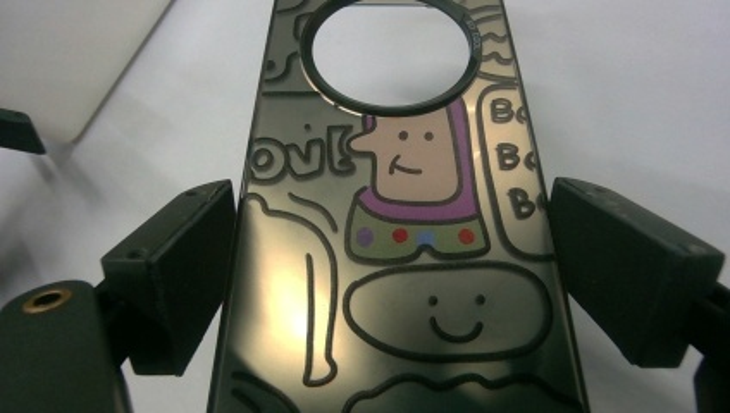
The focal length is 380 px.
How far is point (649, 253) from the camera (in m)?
0.07
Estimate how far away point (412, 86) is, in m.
0.18
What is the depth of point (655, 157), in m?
0.12
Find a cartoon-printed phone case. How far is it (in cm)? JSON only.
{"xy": [396, 305], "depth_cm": 7.8}
